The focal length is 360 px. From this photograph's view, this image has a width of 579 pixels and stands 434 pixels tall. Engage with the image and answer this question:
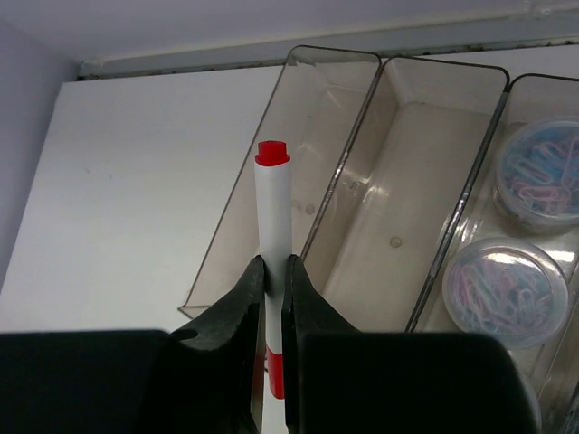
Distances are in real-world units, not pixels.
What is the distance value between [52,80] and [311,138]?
18.63 inches

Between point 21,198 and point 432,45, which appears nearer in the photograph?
point 432,45

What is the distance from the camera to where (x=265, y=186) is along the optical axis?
13.0 cm

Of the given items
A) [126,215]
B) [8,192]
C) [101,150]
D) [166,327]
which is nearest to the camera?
[166,327]

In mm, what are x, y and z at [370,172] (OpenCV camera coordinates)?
(63, -38, 283)

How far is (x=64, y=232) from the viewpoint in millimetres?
469

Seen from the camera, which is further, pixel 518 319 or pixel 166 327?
pixel 166 327

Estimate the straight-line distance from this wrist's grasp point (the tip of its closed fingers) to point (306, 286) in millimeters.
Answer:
42

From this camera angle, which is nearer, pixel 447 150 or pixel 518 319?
pixel 518 319

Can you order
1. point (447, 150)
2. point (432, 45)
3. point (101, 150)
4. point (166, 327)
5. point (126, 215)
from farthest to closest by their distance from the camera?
point (101, 150) → point (126, 215) → point (166, 327) → point (432, 45) → point (447, 150)

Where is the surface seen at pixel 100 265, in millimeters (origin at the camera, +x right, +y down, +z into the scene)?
(-227, 54, 423)

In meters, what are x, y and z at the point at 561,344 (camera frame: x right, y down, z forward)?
(0.161, 0.074, 0.210)

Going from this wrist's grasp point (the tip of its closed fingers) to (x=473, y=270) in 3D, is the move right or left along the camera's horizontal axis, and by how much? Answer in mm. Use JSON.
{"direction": "right", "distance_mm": 110}

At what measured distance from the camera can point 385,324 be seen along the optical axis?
26.1cm

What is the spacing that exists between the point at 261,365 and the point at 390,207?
208mm

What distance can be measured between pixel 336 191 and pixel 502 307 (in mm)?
119

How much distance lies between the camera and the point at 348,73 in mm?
287

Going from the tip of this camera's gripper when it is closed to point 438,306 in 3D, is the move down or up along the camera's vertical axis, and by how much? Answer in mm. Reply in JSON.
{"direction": "down", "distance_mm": 41}

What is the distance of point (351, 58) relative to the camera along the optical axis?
0.865ft

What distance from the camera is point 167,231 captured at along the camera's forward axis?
0.383 meters

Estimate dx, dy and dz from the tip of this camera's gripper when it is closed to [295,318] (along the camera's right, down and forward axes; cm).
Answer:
(0.6, 0.4, -6.5)

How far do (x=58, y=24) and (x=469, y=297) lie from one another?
566mm

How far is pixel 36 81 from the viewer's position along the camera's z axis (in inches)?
20.94

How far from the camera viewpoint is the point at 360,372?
3.2 centimetres

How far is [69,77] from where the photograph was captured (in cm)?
56.7

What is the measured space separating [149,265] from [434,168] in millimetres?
299

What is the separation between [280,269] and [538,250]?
0.469 ft
